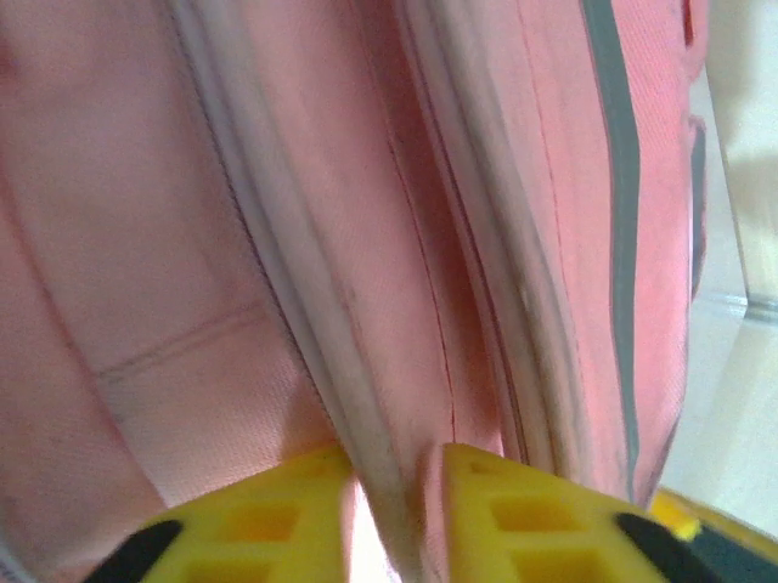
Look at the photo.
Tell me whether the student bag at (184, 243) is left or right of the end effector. Left, that's it.
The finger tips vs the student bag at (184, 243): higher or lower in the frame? In the frame, the finger tips appear lower than the student bag at (184, 243).
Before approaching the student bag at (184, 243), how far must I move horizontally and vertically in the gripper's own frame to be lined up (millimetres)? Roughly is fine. It's 38 millimetres to the left and 43 millimetres up in the gripper's frame.
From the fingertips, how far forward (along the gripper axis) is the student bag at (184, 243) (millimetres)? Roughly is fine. About 11 millimetres.
